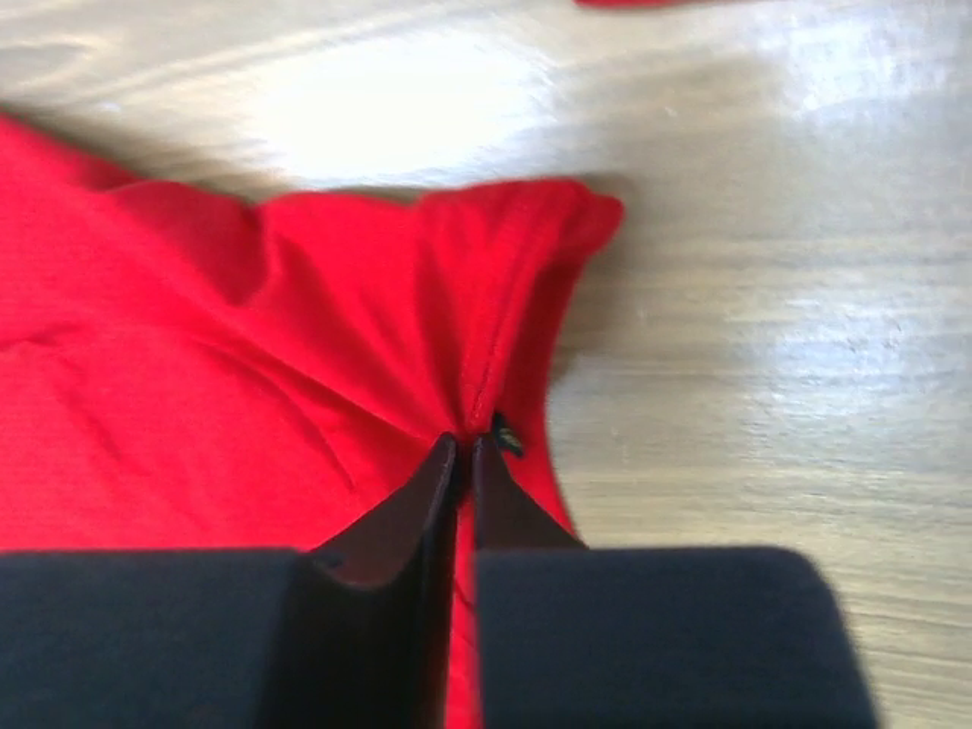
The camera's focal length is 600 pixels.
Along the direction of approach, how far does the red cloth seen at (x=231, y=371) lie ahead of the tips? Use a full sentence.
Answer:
Projected onto the approach axis, the distance from the fingertips to the red cloth seen at (x=231, y=371) comes to 64 mm.
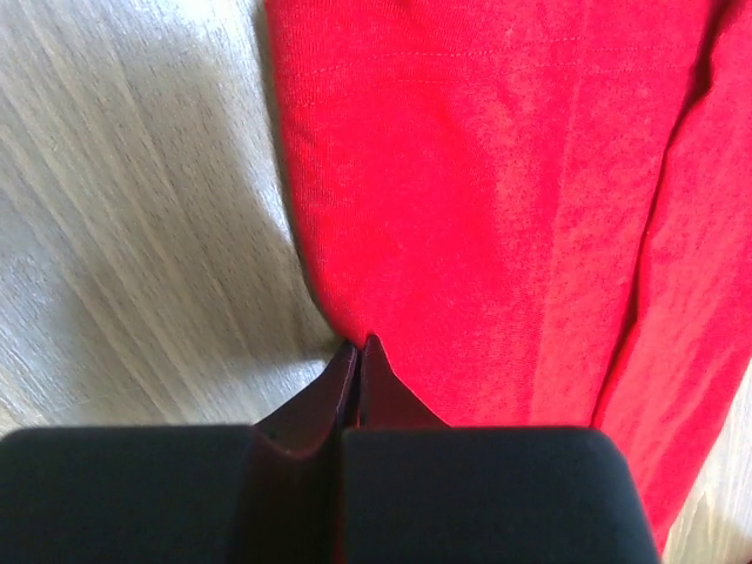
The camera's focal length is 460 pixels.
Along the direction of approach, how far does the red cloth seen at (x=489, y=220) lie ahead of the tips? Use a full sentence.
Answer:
Projected onto the approach axis, the distance from the fingertips to the red cloth seen at (x=489, y=220) comes to 33 mm.
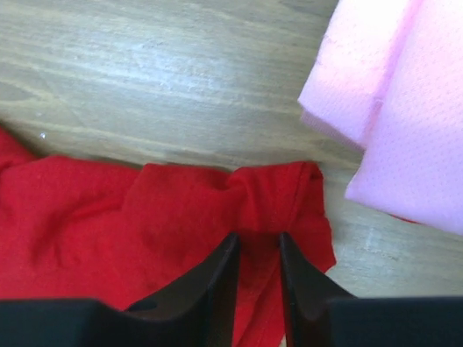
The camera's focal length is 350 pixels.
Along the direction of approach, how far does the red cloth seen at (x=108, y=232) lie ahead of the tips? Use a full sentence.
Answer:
Projected onto the approach axis, the distance from the fingertips to the red cloth seen at (x=108, y=232) comes to 10 mm.
